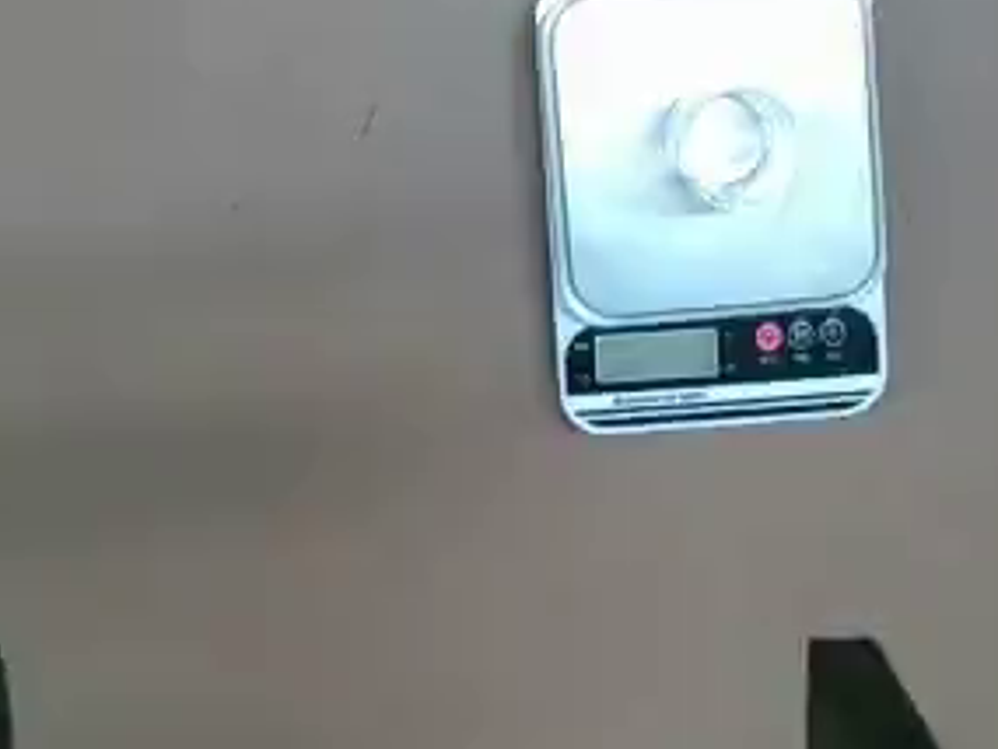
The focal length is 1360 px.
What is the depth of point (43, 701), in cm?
62.4
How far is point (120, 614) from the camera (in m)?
0.62
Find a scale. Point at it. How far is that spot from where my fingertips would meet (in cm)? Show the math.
Where the fingertips would meet: at (420, 649), depth ~ 15.6 cm
Scale: at (705, 96), depth ~ 58.0 cm
Ahead = object depth - fingertip depth = 58.0 - 15.6 = 42.4 cm
Right of the fingertips ~ 9.9 cm
Down from the fingertips ~ -8.8 cm
Total distance = sqrt(ahead**2 + right**2 + down**2) = sqrt(42.4**2 + 9.9**2 + (-8.8)**2) = 44.4 cm
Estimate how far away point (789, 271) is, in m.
0.59
